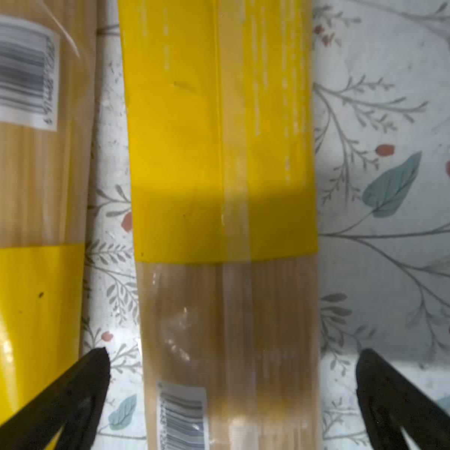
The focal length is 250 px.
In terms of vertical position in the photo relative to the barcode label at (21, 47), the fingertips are further down.
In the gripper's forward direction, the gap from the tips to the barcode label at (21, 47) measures 6 cm.
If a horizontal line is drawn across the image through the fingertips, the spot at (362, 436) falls below it.
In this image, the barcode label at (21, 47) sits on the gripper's left.
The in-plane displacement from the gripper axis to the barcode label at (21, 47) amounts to 8 cm to the left and 10 cm up.
